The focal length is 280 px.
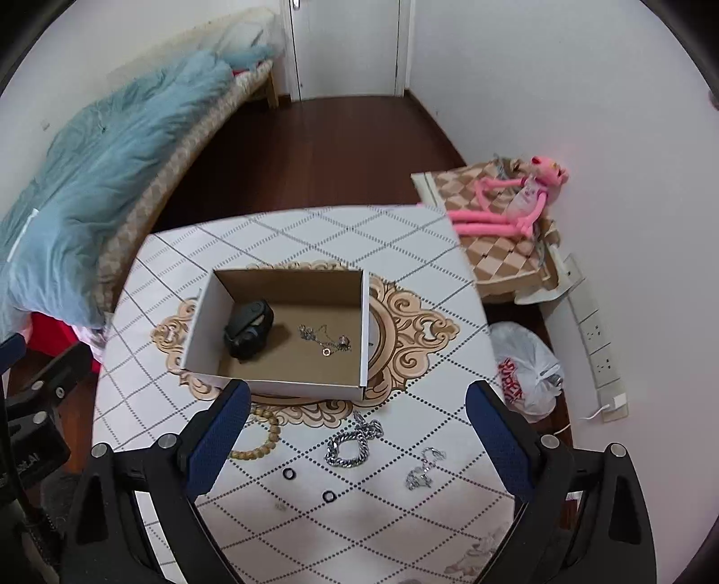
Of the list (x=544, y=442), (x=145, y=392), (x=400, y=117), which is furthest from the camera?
(x=400, y=117)

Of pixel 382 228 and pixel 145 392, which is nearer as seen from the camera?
pixel 145 392

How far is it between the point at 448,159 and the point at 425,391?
1.449 meters

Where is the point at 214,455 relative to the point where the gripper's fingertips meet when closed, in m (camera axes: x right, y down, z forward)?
(-0.048, 0.013, -0.056)

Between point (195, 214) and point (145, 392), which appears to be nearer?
point (145, 392)

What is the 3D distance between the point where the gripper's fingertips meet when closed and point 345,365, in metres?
0.181

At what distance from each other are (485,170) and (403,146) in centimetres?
77.9

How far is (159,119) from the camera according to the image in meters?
0.526

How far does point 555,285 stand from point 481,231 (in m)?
0.264

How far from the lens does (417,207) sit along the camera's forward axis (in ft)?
1.435

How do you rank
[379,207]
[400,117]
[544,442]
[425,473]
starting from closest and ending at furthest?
[544,442] < [425,473] < [379,207] < [400,117]

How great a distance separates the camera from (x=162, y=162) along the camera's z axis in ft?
1.845

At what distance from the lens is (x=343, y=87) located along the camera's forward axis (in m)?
1.780

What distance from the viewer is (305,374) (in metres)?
0.302

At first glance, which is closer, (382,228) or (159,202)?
(382,228)

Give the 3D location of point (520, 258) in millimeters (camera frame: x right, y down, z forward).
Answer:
(452, -130, 666)

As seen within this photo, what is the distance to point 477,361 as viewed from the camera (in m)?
0.307

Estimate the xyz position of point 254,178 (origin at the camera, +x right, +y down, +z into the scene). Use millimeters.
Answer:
(-527, -652, 1240)

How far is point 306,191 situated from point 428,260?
0.963 metres

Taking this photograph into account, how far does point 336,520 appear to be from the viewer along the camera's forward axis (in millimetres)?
222

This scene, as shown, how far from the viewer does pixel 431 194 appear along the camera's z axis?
31.09 inches

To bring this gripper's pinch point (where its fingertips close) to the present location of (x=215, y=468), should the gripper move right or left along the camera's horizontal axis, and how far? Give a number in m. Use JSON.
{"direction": "left", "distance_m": 0.048}

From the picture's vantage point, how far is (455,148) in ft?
4.055

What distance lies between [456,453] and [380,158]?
1.406 meters

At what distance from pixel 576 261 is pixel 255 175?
56.03 inches

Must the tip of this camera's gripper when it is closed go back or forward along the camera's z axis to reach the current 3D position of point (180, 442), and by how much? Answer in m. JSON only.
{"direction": "back", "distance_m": 0.065}

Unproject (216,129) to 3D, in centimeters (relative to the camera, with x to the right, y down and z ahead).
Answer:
(-56.6, -70.7, 84.1)
